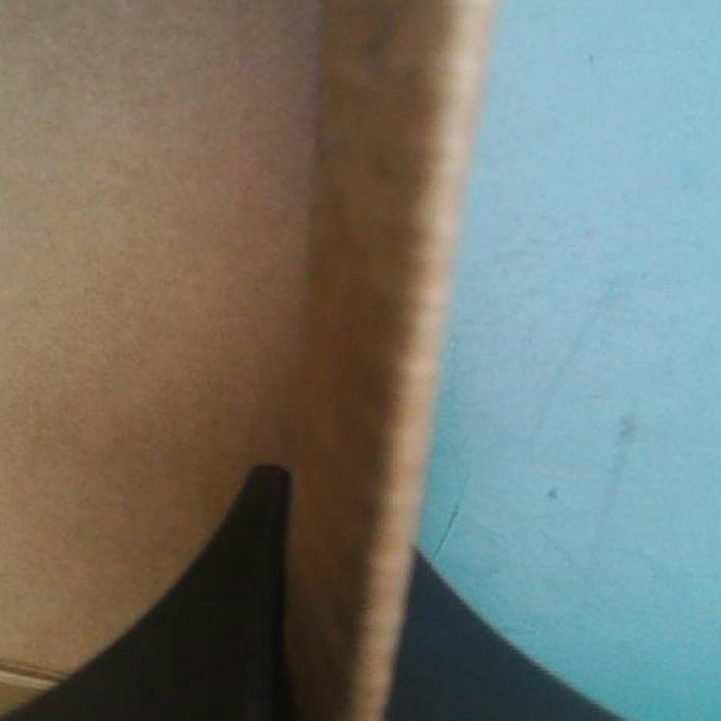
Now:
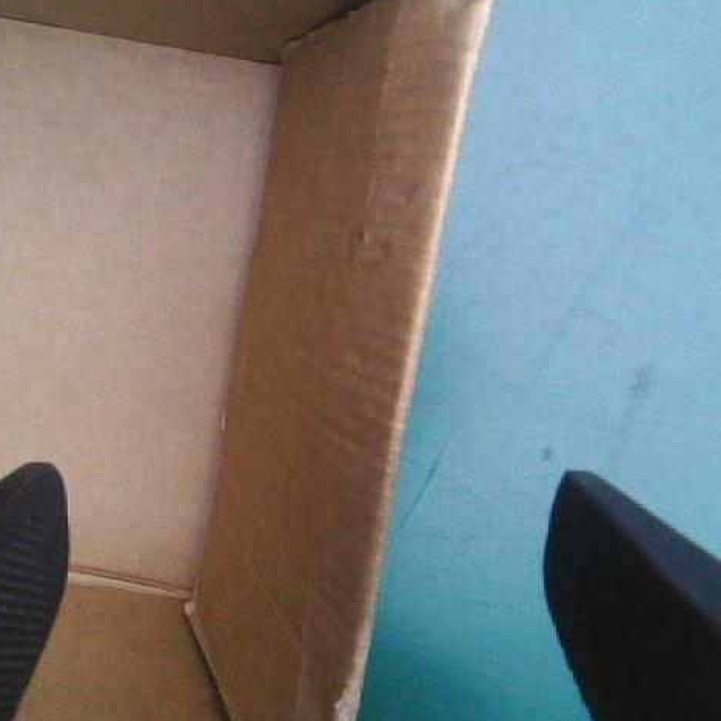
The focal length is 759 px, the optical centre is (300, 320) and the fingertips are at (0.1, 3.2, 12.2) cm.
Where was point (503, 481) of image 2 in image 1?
[516, 520]
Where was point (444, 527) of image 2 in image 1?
[469, 563]
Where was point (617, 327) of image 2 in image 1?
[600, 382]
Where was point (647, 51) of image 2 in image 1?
[602, 161]
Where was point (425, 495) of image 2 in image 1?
[450, 535]
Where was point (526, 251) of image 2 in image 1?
[517, 324]
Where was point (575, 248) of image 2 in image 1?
[558, 319]
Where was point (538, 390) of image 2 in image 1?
[539, 439]
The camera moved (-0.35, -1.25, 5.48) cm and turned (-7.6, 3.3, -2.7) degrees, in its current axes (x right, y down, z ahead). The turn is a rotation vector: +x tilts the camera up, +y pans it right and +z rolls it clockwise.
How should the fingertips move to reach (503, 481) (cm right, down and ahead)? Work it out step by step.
Match in image 1: (516, 520)
Lens distortion: small
Corrected for the turn = (516, 520) rotated by (7.6, -3.3, 2.7) degrees = (458, 422)
Shift in y = 422 - 481 = -59 px
Pixels from centre = 422 - 320 = 102 px
Depth = (focal length * move down - pixels from centre * move ahead) / shift = (759 * (-1.25) - 102 * 5.48) / (-59) = (-948.75 - 558.96) / (-59) = -1507.71 / (-59) = 25.6 cm
Right of the camera = (x - centre x) * depth / focal length = (503 - 300) * 25.6 / 759 = 6.8 cm
Down from the camera = (y - centre y) * depth / focal length = (481 - 320) * 25.6 / 759 = 5.4 cm
From the fingertips = (right, down, depth) - fingertips = (6.8, 5.4, 25.6) - (0.1, 3.2, 12.2) = (6.7, 2.2, 13.4) cm
Is that point where the fingertips would close? no
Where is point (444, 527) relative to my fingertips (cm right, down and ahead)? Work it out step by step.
Match in image 1: (469, 563)
Lens distortion: small
Corrected for the turn = (469, 563) rotated by (7.6, -3.3, 2.7) degrees = (410, 460)
Shift in y = 460 - 527 = -67 px
Pixels from centre = 460 - 320 = 140 px
Depth = (focal length * move down - pixels from centre * move ahead) / shift = (759 * (-1.25) - 140 * 5.48) / (-67) = (-948.75 - 767.2) / (-67) = -1715.95 / (-67) = 25.6 cm
Right of the camera = (x - centre x) * depth / focal length = (444 - 300) * 25.6 / 759 = 4.9 cm
Down from the camera = (y - centre y) * depth / focal length = (527 - 320) * 25.6 / 759 = 7.0 cm
From the fingertips = (right, down, depth) - fingertips = (4.9, 7.0, 25.6) - (0.1, 3.2, 12.2) = (4.8, 3.8, 13.4) cm
Is that point where the fingertips would close? no
